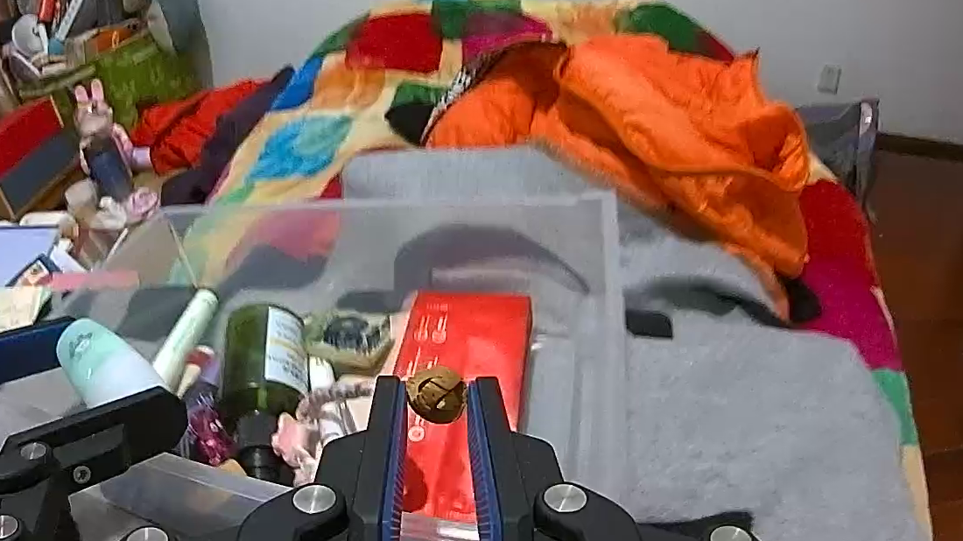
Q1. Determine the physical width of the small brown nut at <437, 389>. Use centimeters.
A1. 1.3cm

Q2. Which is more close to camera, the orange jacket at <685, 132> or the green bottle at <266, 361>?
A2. the green bottle

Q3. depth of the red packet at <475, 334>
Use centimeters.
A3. 23.5cm

